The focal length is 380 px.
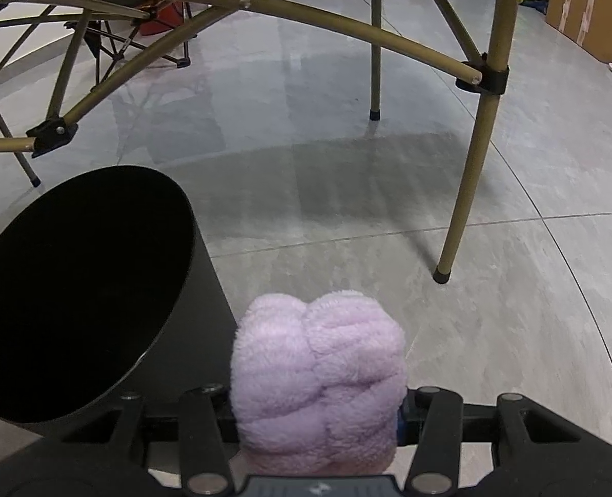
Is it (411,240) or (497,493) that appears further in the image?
(411,240)

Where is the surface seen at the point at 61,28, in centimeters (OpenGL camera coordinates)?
(-126.8, 116.9, -142.5)

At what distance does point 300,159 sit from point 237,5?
0.480 m

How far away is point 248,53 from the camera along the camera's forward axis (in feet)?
3.504

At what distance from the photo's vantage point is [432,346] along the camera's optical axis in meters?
0.450

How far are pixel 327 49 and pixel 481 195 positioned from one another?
2.304 ft

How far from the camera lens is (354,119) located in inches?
30.40

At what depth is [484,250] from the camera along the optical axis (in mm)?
538

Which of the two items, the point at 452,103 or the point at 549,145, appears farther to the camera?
the point at 452,103

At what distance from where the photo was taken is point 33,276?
0.942ft

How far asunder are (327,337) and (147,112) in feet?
3.165

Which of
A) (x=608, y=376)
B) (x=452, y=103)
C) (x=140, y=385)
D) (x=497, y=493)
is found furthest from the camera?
(x=452, y=103)

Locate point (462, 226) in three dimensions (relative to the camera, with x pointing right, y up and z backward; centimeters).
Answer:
(18.2, 2.8, -42.0)

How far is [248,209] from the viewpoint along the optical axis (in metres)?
0.622

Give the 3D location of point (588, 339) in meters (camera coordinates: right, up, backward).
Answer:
(0.407, -0.122, -0.428)

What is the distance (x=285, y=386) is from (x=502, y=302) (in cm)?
48.4

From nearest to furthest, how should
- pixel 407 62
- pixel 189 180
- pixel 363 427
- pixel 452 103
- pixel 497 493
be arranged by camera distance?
1. pixel 497 493
2. pixel 363 427
3. pixel 189 180
4. pixel 452 103
5. pixel 407 62

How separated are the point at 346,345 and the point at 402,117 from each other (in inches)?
30.41

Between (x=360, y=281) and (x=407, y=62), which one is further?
(x=407, y=62)

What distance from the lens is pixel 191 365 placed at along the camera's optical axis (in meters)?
0.224

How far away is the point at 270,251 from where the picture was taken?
56.3 centimetres

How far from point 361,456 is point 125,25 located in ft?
6.513

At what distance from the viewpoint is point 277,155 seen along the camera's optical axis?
707 millimetres
